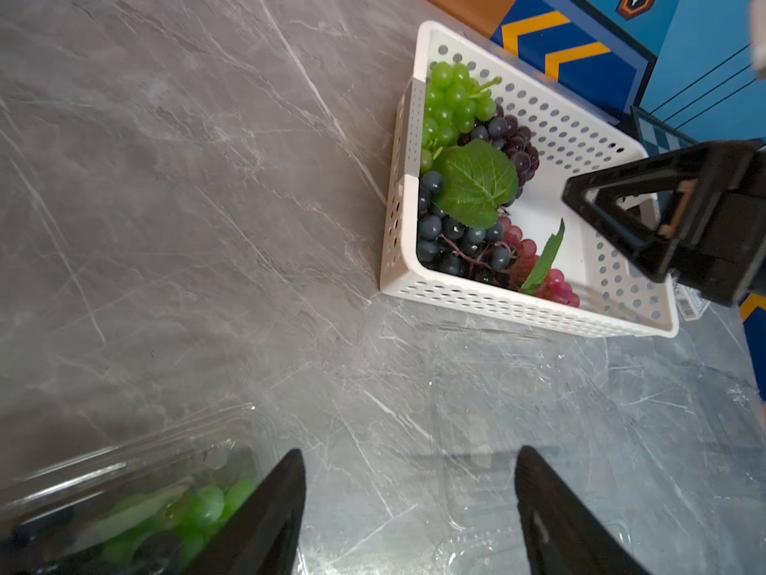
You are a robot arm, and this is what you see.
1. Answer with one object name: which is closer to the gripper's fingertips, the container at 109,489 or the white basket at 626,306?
the container
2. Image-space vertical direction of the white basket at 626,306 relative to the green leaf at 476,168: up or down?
down
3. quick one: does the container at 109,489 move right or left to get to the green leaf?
right
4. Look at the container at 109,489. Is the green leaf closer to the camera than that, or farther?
farther
